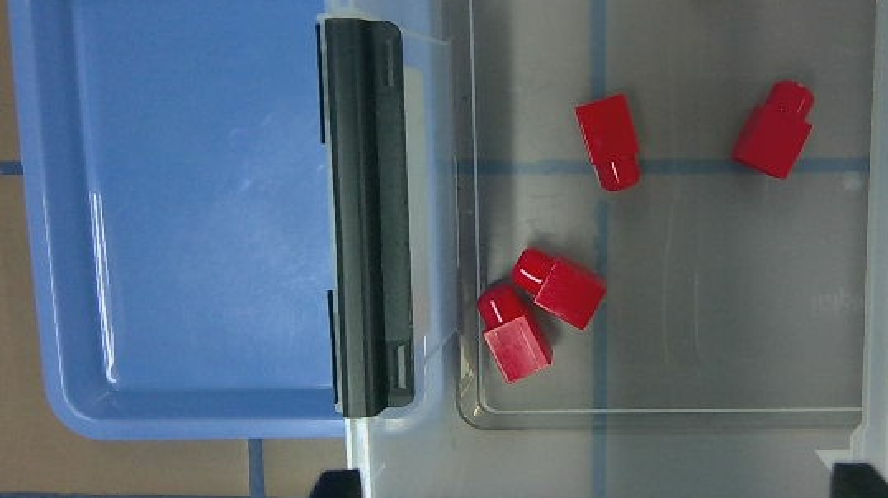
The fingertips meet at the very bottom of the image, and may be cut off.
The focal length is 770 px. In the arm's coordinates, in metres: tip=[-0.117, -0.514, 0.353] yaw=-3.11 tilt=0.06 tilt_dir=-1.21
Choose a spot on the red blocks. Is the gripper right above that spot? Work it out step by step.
Red blocks: pixel (608, 142)
Spot straight below the gripper: (567, 269)
Offset right in the image ≈ 0.027 m
Offset up in the image ≈ 0.079 m
Image right, in the arm's axes = (cos(yaw), sin(yaw)) = (cos(-3.11), sin(-3.11)) = (-1.000, -0.032)
Image up, in the arm's axes = (-sin(yaw), cos(yaw)) = (0.032, -1.000)
Move = offset right · image right + offset up · image up = 0.027 · (-1.000, -0.032) + 0.079 · (0.032, -1.000) = (-0.024, -0.080) m
Goal = tip + move = (-0.117, -0.514) + (-0.024, -0.080) = (-0.141, -0.594) m
Distance to move = √((-0.024)² + (-0.080)²) = 0.084 m
Lined up (within 0.02 m)? 0.084 ≥ 0.02, so no
